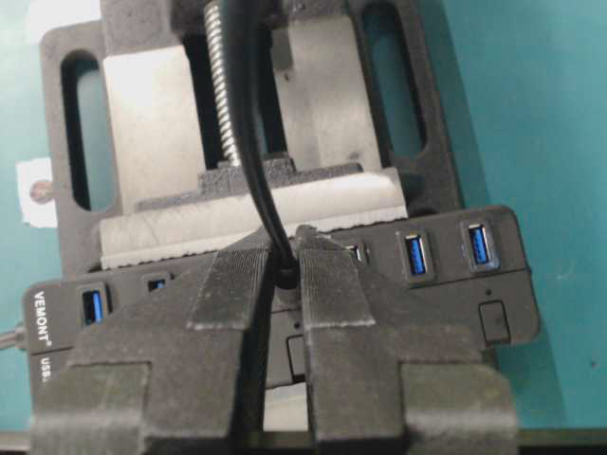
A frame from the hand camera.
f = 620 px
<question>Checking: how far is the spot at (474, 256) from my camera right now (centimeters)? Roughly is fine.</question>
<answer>Its depth is about 20 centimeters.</answer>
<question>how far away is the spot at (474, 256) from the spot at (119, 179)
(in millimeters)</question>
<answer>approx 129 millimeters</answer>
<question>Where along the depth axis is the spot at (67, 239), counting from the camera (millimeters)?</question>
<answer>Somewhere near 244 millimeters.</answer>
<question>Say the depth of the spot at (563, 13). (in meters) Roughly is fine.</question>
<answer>0.27 meters or so.</answer>
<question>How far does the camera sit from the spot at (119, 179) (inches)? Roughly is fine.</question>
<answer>Approximately 9 inches.</answer>
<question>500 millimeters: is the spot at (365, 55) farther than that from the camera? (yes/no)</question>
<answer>No.</answer>
